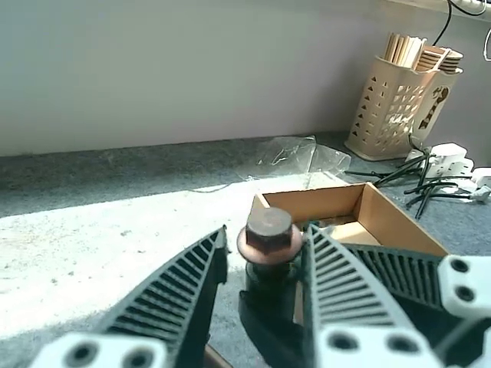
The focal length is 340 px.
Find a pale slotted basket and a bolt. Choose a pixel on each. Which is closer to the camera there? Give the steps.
Pale slotted basket: pixel (403, 99), depth ≈ 54.0 cm
Bolt: pixel (268, 228), depth ≈ 11.7 cm
Comparison: 11.7 < 54.0
Answer: bolt
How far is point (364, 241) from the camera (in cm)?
39.4
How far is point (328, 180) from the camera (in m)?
0.505
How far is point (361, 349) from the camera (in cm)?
7.5
